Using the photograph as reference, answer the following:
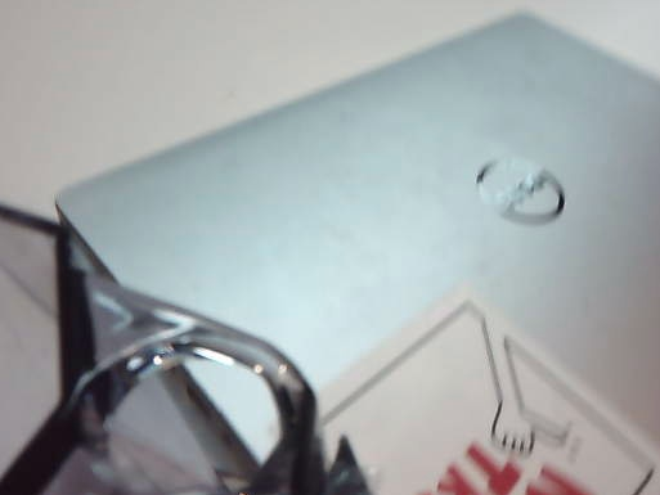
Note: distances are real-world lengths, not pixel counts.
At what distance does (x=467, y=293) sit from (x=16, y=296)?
0.166m

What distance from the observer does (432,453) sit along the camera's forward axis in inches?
6.90

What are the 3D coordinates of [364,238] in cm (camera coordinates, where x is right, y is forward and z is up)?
(1.4, 23.4, 0.4)

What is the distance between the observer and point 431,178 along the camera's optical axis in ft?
0.862

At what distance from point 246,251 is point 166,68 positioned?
0.588 feet

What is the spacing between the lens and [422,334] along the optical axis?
0.667 feet

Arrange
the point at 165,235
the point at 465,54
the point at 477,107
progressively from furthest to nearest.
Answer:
the point at 465,54
the point at 477,107
the point at 165,235

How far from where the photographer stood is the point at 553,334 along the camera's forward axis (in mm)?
207

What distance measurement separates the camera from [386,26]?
1.372 ft

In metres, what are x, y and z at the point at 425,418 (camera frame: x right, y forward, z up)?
(0.030, 0.183, -0.053)

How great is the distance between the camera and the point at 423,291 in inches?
8.53

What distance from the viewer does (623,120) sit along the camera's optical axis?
1.024 ft

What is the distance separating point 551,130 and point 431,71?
0.256 feet

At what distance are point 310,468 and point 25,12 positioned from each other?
40.0 cm

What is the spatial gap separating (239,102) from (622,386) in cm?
24.2

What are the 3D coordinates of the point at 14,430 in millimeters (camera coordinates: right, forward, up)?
(-96, 188, -56)

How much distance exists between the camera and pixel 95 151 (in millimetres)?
294

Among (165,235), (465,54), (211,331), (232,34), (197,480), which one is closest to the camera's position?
(197,480)

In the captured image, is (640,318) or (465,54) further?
(465,54)

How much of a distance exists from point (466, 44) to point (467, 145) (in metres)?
0.112

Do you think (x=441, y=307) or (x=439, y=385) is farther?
(x=441, y=307)

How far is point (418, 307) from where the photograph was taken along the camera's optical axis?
0.693 ft

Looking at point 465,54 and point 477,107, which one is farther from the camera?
point 465,54
